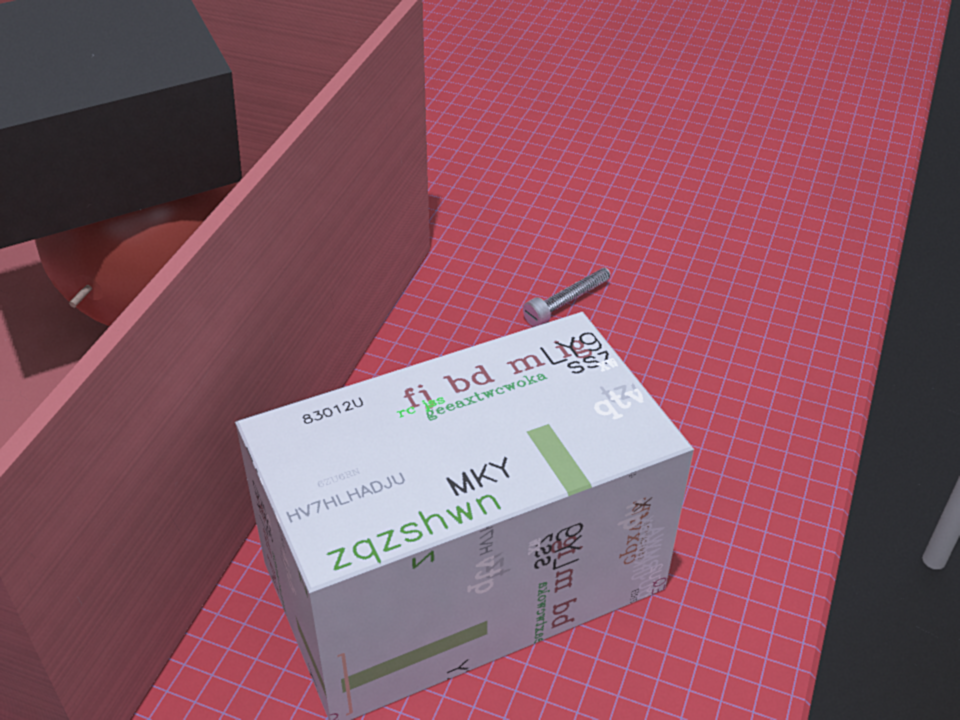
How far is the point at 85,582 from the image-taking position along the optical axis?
11.70 inches

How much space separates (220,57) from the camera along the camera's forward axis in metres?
0.371

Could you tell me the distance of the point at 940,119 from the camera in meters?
2.209

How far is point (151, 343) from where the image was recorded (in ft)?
0.982

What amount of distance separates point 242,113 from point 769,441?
25.6cm

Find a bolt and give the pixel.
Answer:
[543,308]

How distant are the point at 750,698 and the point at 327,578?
142 millimetres

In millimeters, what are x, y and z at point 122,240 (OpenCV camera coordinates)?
(-127, -43, 404)

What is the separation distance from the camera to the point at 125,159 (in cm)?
37.5

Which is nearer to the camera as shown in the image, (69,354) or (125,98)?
(125,98)

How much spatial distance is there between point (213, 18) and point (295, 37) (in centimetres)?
3.6

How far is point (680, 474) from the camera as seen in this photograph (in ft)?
1.096

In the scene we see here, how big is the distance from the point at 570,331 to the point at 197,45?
0.154 metres

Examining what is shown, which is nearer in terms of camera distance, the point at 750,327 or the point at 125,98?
the point at 125,98

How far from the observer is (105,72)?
361 millimetres

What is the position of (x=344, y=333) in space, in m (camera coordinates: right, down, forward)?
(-0.051, -0.010, 0.431)

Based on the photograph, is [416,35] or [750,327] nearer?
[416,35]

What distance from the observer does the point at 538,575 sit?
1.101ft
